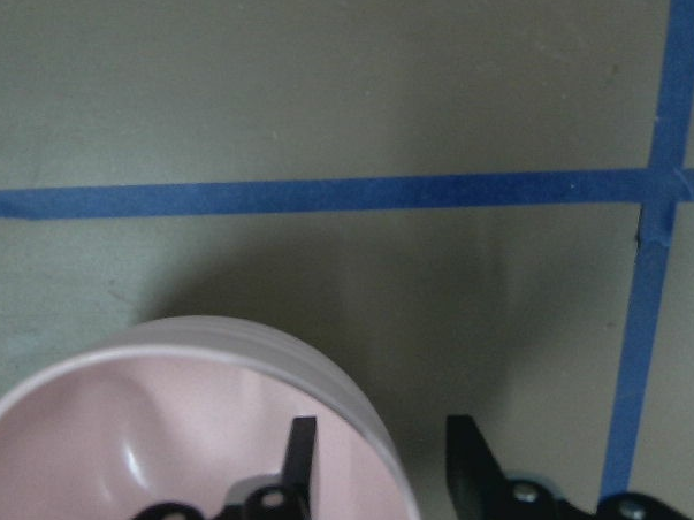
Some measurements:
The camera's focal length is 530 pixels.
So how far away from us is the surface at (456, 93) in this picture? [mm] It's 153 mm away.
how far away is the surface at (111, 220) from the camera in this shot
[mm] That's 169 mm.
What distance is the surface at (189, 356) from the camera at? [mm] Its depth is about 139 mm.
Can you tell how far the surface at (398, 151) is from the camera? [mm] That's 159 mm.
